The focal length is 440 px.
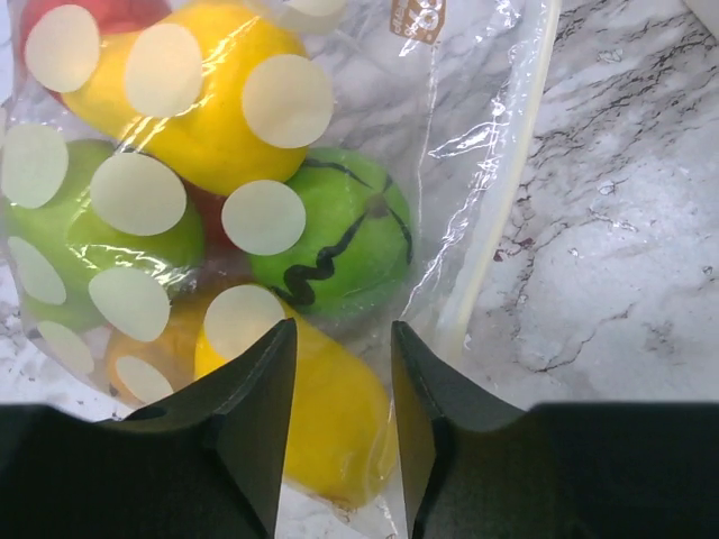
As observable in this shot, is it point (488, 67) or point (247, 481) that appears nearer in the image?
point (247, 481)

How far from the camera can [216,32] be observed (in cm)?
13.5

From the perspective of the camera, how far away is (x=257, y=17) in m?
0.138

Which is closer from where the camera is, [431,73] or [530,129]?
[530,129]

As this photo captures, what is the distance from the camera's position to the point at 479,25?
0.811 feet

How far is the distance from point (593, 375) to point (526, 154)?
114 mm

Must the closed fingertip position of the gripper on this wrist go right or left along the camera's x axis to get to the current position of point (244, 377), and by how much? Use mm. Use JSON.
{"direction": "left", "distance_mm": 19}

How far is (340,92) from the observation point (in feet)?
0.891

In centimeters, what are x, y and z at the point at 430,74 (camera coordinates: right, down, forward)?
(3.9, -11.6, 25.3)

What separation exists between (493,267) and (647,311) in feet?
0.234

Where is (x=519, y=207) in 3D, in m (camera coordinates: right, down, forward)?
(0.080, -0.035, 0.225)

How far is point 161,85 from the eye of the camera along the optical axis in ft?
0.447

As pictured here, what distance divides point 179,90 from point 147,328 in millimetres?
83

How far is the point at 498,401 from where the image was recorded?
81mm

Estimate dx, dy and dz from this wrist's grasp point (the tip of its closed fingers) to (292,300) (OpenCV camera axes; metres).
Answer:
(-0.022, -0.009, 0.028)

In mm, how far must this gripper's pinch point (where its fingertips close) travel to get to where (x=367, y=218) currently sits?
49

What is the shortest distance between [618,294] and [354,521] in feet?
0.572

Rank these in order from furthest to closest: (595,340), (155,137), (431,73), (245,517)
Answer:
1. (431,73)
2. (595,340)
3. (155,137)
4. (245,517)

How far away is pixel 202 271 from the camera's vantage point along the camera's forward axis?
163mm

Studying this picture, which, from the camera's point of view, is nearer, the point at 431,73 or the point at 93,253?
the point at 93,253

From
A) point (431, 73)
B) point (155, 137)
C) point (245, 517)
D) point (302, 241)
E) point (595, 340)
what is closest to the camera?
point (245, 517)

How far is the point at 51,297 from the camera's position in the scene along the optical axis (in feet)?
0.540

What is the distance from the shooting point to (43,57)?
14.9 centimetres

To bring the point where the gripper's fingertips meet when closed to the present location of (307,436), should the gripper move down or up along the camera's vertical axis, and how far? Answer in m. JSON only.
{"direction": "down", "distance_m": 0.045}

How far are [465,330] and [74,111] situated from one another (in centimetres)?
18.9

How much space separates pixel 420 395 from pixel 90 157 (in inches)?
5.30

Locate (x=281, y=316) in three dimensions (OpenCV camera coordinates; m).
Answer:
(-0.031, 0.016, 0.169)
